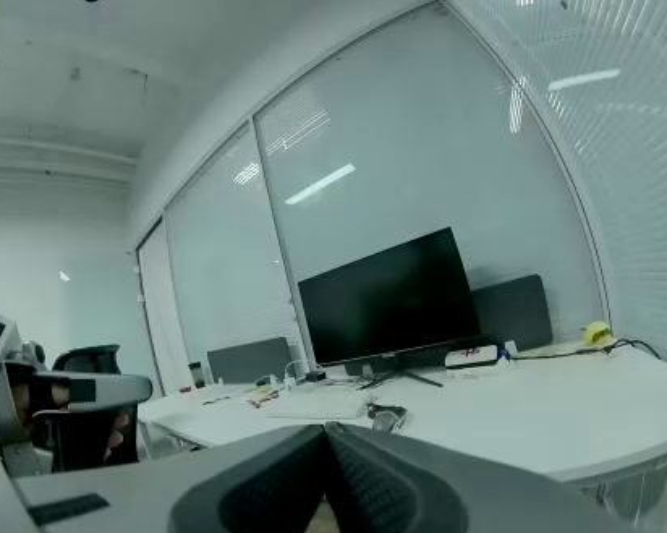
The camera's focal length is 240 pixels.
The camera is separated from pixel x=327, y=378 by 102.6 centimetres.
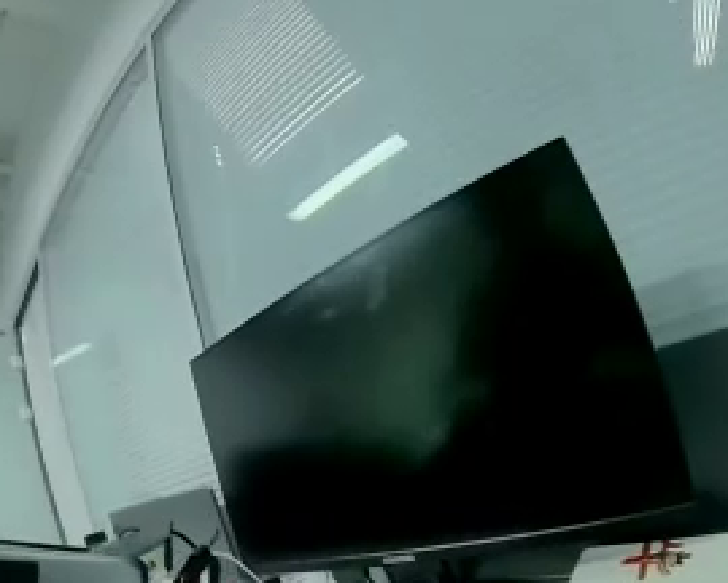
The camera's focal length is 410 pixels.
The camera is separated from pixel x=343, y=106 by 73.3 centimetres.
